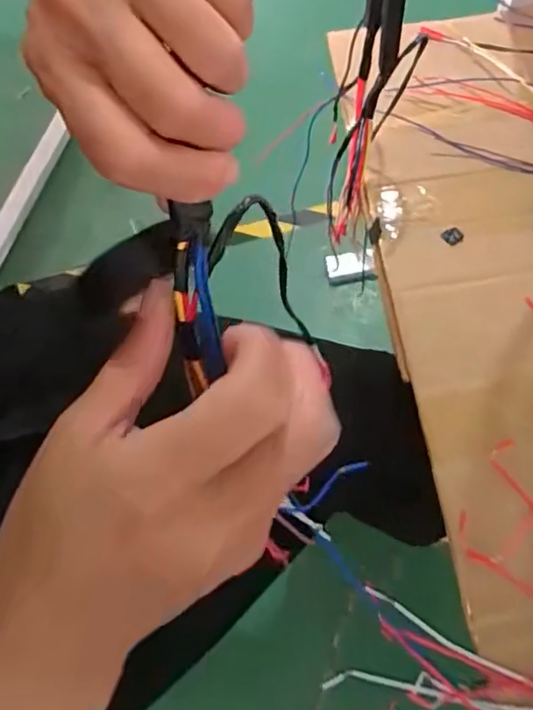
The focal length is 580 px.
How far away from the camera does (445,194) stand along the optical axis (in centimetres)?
48.4

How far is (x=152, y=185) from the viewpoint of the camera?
0.567ft

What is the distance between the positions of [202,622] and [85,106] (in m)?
0.507

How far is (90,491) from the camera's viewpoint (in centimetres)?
19.9

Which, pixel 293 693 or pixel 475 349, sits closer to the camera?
pixel 475 349

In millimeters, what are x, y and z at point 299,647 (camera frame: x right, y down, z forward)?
(59, 418, 1020)

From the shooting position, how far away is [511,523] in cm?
41.6

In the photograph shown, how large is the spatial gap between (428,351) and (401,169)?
0.554ft

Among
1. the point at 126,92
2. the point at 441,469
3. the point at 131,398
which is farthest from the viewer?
the point at 441,469

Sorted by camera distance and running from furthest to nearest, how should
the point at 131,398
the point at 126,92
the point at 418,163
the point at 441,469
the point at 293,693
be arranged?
the point at 293,693 → the point at 418,163 → the point at 441,469 → the point at 131,398 → the point at 126,92

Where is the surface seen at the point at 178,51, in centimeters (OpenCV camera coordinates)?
(-2.7, -9.2, 16.0)

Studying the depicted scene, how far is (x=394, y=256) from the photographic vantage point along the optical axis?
48.4 centimetres

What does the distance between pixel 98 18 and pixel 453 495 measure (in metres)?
0.372

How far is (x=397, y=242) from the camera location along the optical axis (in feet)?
1.594

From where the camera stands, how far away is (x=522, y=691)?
390 millimetres

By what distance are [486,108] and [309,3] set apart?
1162 millimetres

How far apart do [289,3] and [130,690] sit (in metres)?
1.499

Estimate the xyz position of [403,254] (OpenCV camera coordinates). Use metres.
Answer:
(0.119, -0.089, 0.483)

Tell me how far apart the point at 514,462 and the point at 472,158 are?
26.1 cm

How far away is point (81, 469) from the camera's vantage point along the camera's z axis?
0.673ft

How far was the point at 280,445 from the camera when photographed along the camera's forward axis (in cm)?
19.3

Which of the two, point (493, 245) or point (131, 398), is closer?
point (131, 398)

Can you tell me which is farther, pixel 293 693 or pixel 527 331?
pixel 293 693
